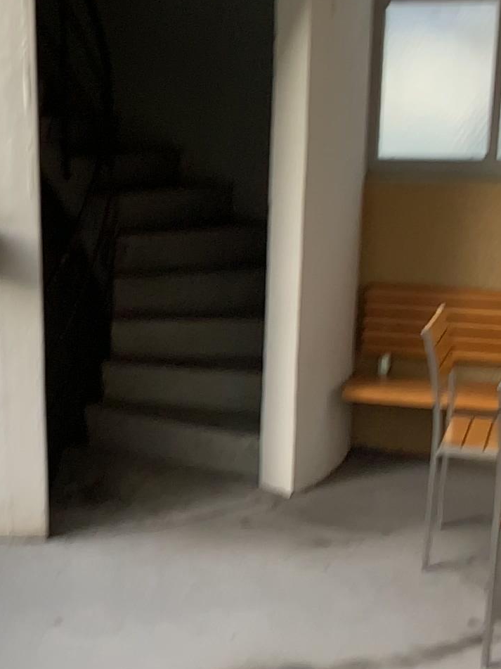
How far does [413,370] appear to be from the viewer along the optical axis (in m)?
5.08

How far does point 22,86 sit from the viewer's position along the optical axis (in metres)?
3.69

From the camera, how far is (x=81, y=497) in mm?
4461

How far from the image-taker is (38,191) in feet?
12.5

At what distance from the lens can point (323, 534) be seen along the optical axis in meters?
4.21

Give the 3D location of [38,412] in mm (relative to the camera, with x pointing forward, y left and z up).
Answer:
(3935, 752, -279)

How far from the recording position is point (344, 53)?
4535mm

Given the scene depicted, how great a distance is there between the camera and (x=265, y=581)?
377cm

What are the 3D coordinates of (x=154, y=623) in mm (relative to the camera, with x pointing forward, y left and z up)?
(3427, 295, -897)

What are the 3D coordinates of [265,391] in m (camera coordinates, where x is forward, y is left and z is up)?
(4.62, -0.06, -0.24)

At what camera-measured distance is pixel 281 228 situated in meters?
4.51

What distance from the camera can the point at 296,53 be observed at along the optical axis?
432 centimetres
